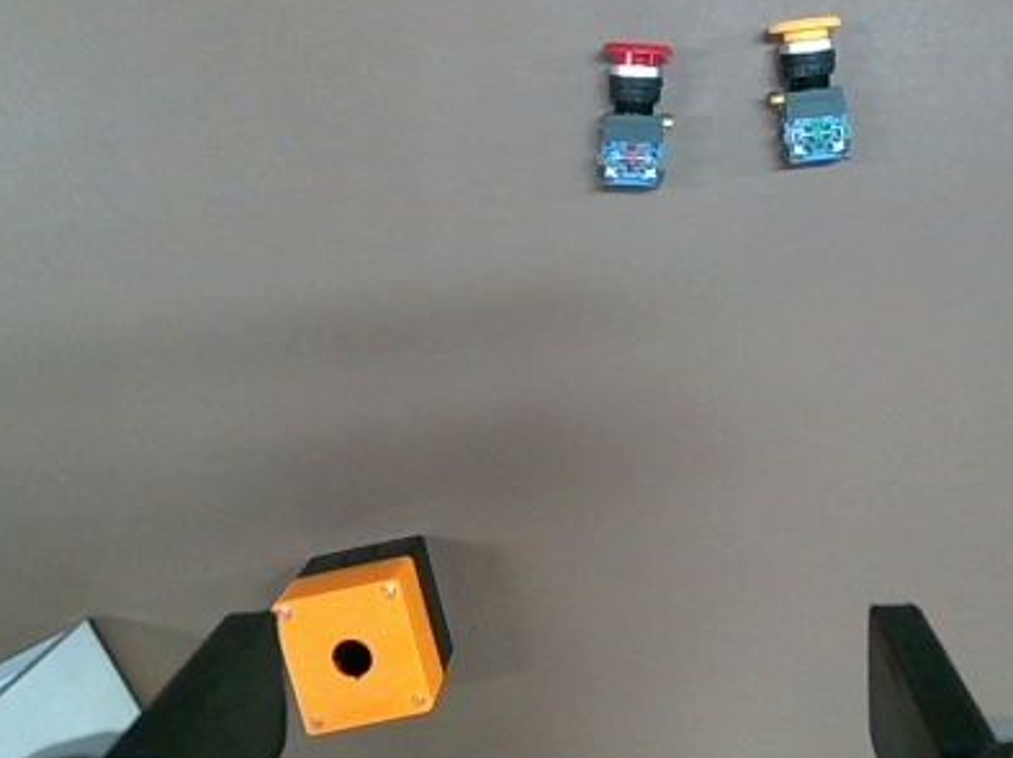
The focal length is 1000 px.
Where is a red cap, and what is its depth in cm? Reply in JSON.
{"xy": [626, 52], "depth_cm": 52.6}
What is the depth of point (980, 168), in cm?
55.8
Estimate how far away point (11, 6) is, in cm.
55.1
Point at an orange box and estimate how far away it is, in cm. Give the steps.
Location: (363, 620)
Endpoints: (345, 550), (382, 721)
Size in pixels = sqrt((382 - 345)^2 + (721 - 550)^2) = 175 px
True size ≈ 9.6 cm
Distance = focal length * true size / size in pixels = 1000 * 9.6 / 175 = 54.9 cm
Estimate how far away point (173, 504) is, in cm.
58.6
